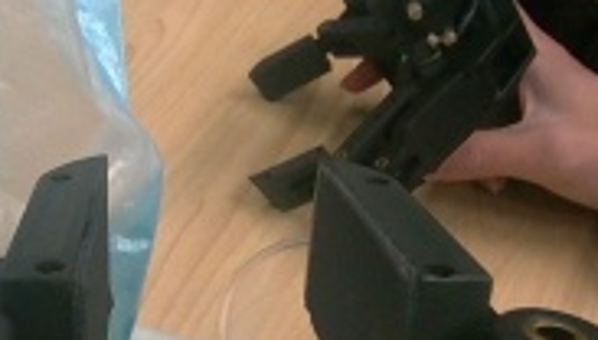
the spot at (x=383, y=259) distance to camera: 0.086 metres.
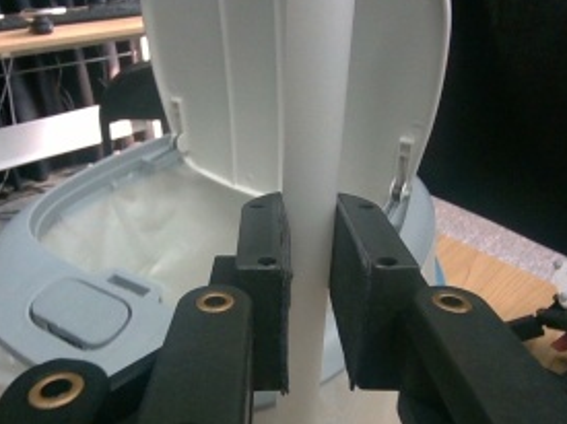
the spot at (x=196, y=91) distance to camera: 0.268 metres.
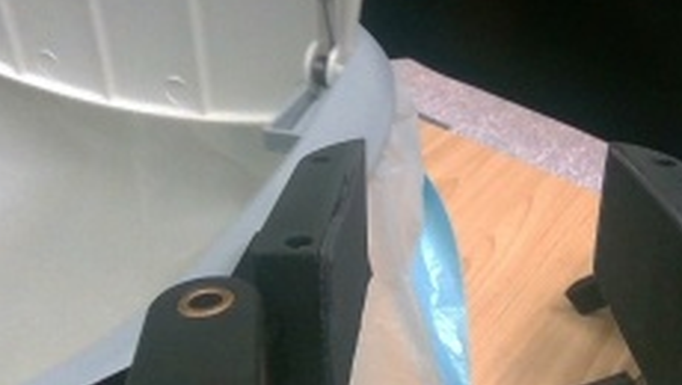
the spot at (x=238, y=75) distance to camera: 0.178 metres.
